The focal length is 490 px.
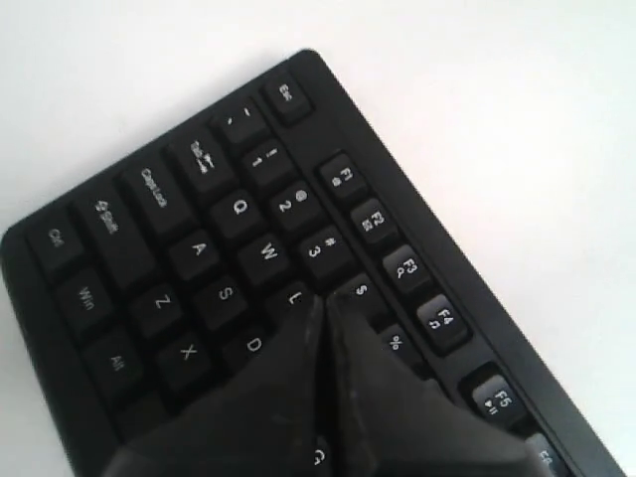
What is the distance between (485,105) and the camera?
0.643 ft

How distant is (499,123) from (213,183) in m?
0.113

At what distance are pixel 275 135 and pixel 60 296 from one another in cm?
9.2

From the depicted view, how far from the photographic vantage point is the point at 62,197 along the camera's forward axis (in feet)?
0.590

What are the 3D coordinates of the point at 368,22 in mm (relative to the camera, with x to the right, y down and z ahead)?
(21, -82, 208)

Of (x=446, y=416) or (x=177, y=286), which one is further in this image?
(x=177, y=286)

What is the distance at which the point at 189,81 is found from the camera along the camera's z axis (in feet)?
0.667

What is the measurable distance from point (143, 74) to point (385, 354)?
16.7cm

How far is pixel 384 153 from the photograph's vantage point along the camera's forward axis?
0.174 m

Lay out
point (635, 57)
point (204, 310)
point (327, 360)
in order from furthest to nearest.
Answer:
point (635, 57) > point (204, 310) > point (327, 360)

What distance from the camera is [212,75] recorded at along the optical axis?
0.204 metres

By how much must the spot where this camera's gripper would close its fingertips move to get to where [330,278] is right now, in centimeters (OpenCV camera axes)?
(0.3, -1.3, 4.2)

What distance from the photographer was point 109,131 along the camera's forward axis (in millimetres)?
198

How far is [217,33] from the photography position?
209 mm

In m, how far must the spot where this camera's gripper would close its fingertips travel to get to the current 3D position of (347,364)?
0.039

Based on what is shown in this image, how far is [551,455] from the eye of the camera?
144 mm

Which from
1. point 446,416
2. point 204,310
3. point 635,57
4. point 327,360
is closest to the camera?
point 446,416

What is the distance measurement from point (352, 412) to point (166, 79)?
17.5 cm

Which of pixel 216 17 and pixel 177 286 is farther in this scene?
pixel 216 17

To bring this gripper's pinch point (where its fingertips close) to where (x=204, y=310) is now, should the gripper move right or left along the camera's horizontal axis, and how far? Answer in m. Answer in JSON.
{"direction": "left", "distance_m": 0.039}

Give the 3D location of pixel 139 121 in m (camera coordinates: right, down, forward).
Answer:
(-0.072, -0.039, 0.199)

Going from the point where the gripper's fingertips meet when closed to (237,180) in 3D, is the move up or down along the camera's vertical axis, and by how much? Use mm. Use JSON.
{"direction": "up", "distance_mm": 47}

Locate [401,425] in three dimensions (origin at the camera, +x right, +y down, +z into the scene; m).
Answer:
(0.011, 0.026, 0.062)

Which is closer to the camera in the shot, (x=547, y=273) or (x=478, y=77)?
(x=547, y=273)

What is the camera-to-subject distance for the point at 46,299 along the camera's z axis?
0.171 meters

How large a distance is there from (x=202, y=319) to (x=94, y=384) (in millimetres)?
40

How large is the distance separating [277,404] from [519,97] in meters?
0.171
